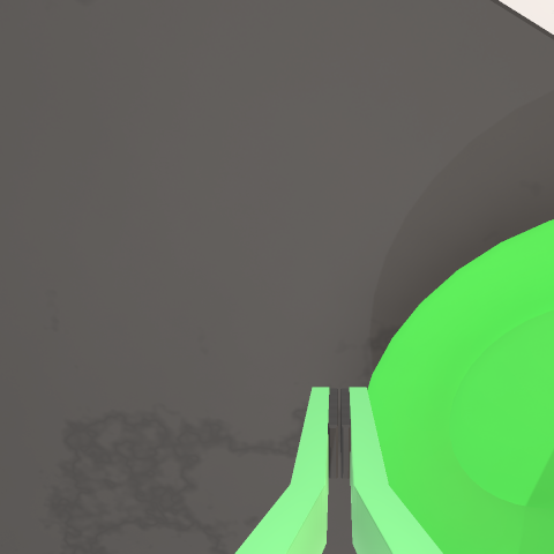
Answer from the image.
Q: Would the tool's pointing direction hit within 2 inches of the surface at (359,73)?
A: No.
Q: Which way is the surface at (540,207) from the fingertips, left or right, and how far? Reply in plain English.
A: 2.8 inches right, more or less.
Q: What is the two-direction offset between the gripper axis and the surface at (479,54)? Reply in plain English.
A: Just 1.7 inches right and 3.6 inches up.
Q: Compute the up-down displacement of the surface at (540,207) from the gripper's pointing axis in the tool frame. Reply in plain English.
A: Offset is 1.8 inches up.
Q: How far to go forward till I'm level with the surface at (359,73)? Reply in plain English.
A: Around 2.0 inches forward.
